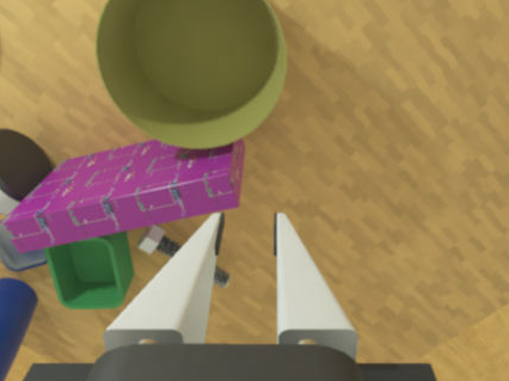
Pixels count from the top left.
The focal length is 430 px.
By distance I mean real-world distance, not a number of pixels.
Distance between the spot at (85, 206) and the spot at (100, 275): 22 centimetres
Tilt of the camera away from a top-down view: 29 degrees
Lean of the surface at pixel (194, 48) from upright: 90 degrees
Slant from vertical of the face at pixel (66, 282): 0 degrees
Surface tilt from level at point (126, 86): 85 degrees
